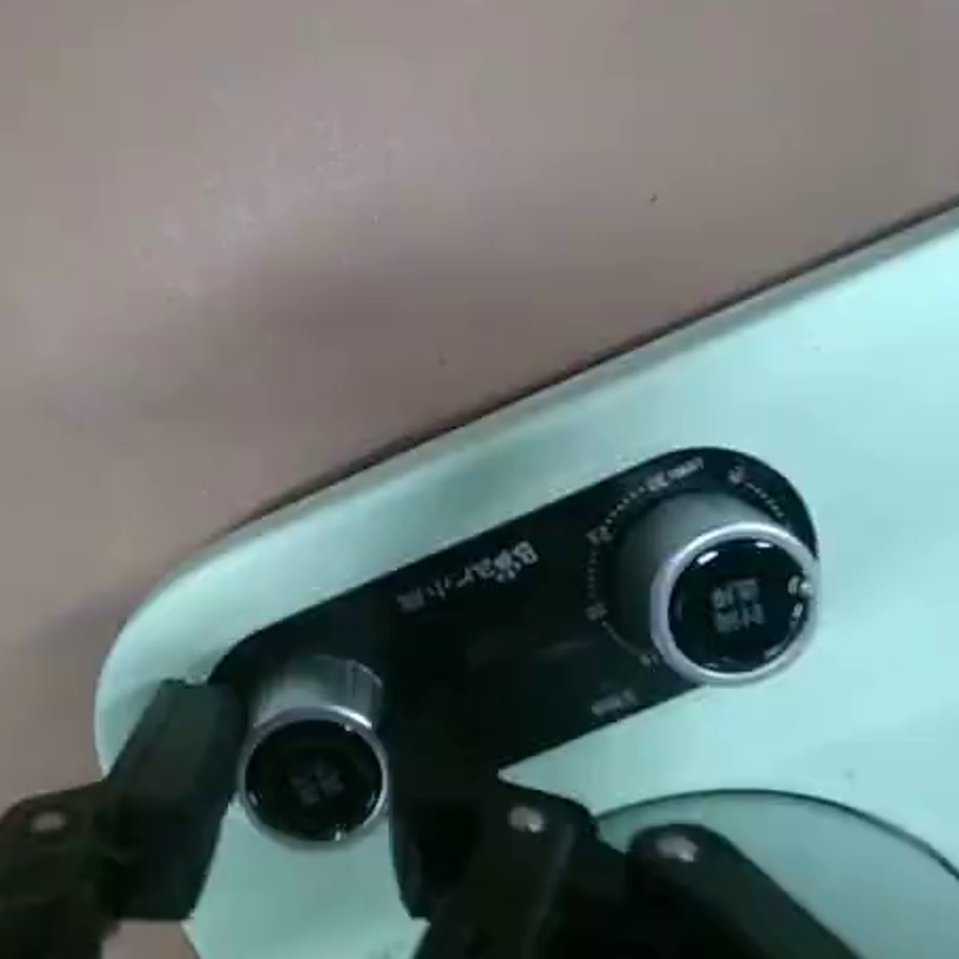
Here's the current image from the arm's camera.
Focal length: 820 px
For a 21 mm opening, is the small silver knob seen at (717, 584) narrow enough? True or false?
false
